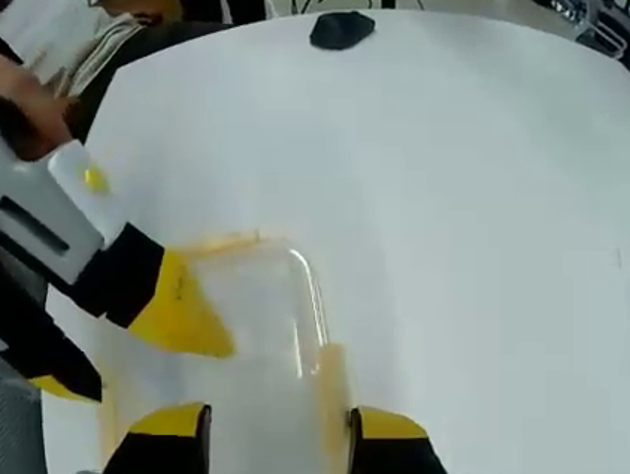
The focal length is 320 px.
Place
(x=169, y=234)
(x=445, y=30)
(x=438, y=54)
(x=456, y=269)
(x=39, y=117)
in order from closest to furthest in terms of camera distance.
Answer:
(x=39, y=117), (x=456, y=269), (x=169, y=234), (x=438, y=54), (x=445, y=30)

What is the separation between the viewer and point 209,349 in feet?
0.356

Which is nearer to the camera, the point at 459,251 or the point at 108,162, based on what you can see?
the point at 459,251

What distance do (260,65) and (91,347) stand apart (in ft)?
1.168

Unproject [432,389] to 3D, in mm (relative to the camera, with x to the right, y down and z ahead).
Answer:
(80, 97, 179)

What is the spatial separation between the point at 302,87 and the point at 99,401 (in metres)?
0.330

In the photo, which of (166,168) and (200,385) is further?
(166,168)

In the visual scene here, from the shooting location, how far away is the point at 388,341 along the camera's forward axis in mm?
196

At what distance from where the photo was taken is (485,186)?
0.245 metres

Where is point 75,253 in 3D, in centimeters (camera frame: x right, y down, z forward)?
(-6.5, 0.4, 6.8)

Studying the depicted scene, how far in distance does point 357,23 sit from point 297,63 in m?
0.104

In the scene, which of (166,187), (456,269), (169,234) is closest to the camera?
(456,269)

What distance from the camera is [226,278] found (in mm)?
221

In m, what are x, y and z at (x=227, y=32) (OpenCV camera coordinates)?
(-0.123, -0.321, 0.400)

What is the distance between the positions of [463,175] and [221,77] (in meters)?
0.292

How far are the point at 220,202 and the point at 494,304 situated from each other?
0.231m

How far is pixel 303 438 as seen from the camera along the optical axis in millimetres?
170

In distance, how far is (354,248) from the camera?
0.226 meters

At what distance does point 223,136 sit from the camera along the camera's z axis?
28.6 centimetres

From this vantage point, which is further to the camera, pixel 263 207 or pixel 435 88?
pixel 435 88

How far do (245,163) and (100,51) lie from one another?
0.667m

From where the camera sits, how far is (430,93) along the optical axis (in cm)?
30.0

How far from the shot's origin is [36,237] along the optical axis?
60 millimetres
